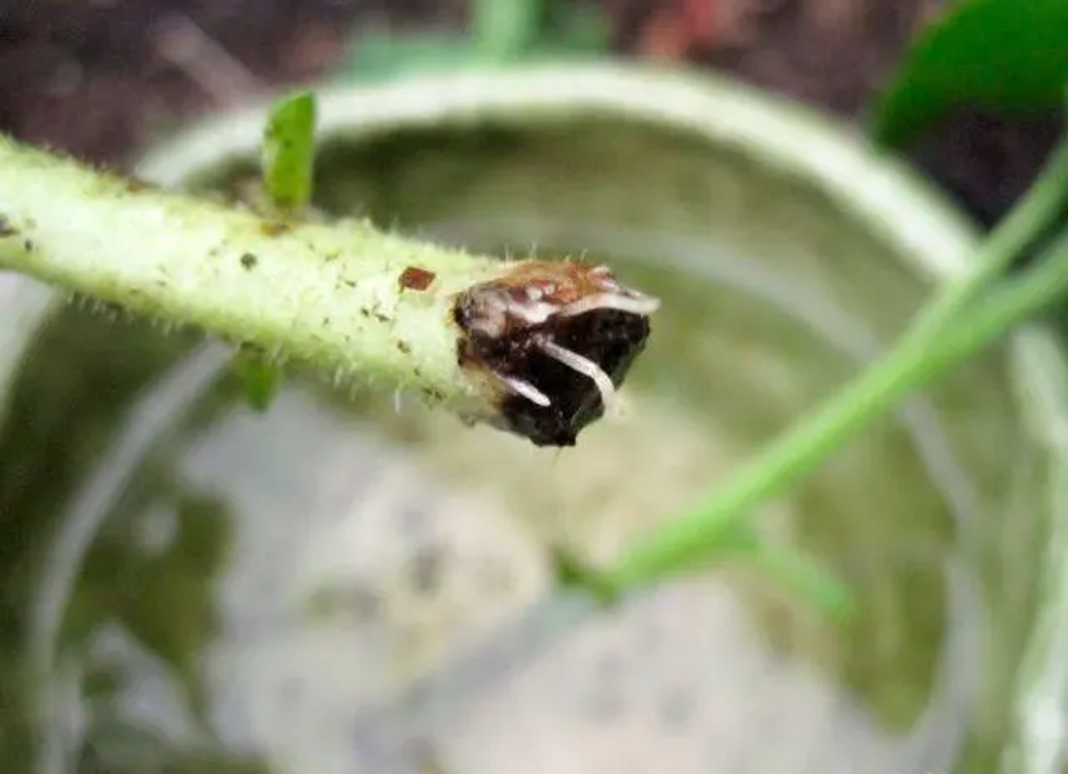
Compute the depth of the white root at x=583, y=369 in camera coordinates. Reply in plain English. Roughly 12.3 centimetres.
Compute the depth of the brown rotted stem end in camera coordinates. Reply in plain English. Roughly 12.2 centimetres.
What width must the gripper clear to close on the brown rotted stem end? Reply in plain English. 1.0 centimetres
